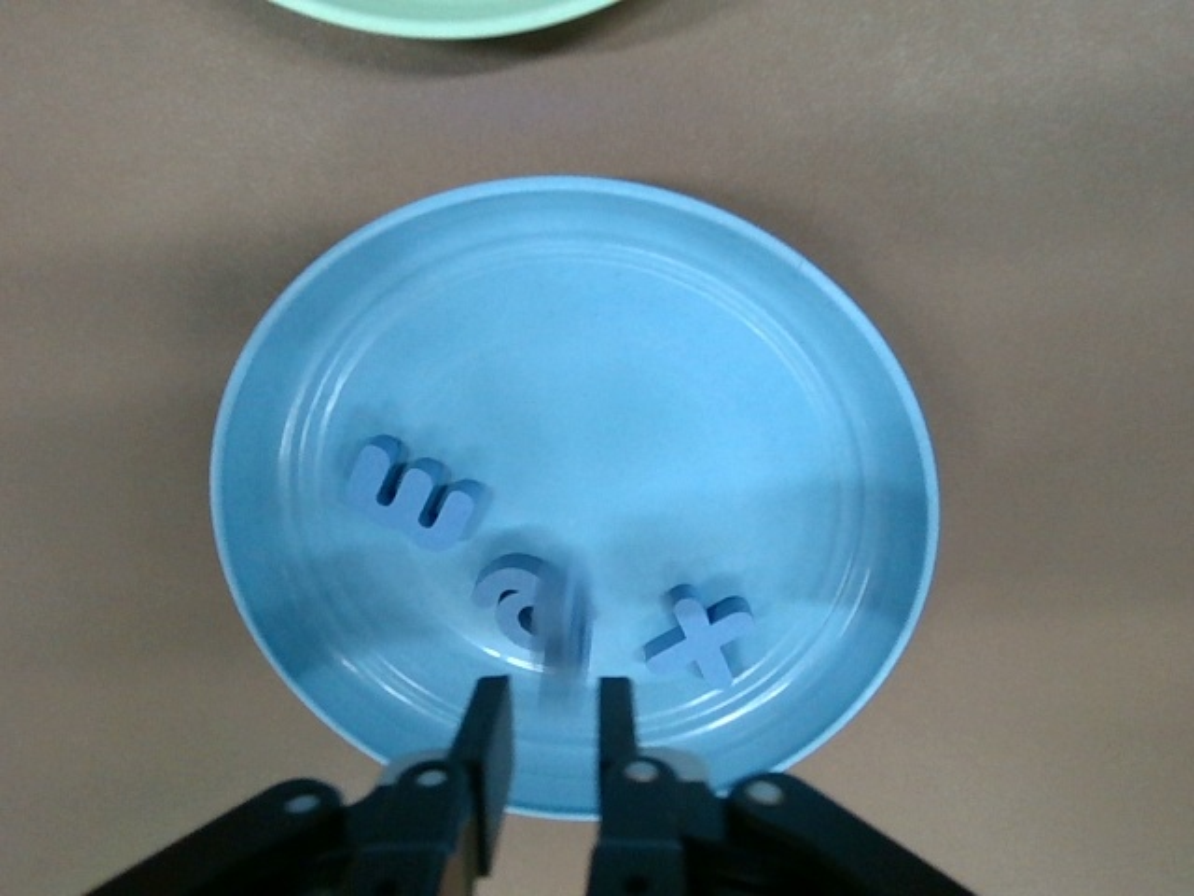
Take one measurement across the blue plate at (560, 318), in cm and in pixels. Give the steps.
True size ≈ 19.2 cm
Opposite edges: (223, 566), (924, 420)
Size in pixels = sqrt((924 - 223)^2 + (566 - 420)^2) = 716 px
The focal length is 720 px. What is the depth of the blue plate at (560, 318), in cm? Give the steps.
Depth = focal length * true size / size in pixels = 720 * 19.2 / 716 = 19.3 cm
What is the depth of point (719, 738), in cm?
23.0
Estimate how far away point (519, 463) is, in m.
0.211
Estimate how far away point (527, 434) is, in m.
0.207
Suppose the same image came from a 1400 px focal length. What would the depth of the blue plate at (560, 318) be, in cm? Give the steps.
Depth = focal length * true size / size in pixels = 1400 * 19.2 / 716 = 37.5 cm
